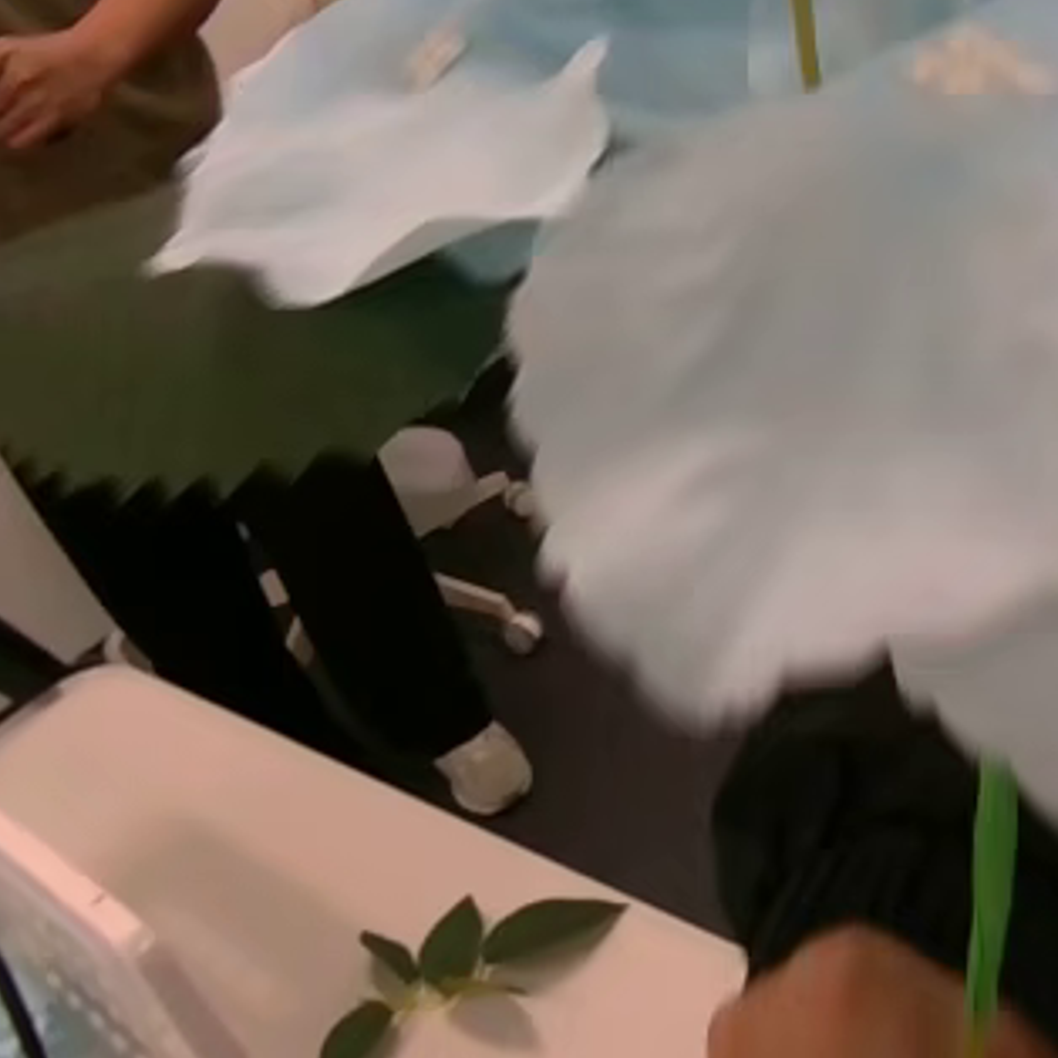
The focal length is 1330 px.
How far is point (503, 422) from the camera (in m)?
2.818
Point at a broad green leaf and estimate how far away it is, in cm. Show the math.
Location: (547, 924)
Edge pixels: (488, 942), (622, 909)
Span in the image = sqrt((622 - 488)^2 + (942 - 909)^2) = 138 px
Real span ≈ 7.0 cm
Distance from the camera = focal length * real span / span in the image = 1330 * 7.0 / 138 = 67.5 cm
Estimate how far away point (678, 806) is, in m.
1.817
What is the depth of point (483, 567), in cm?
238.9
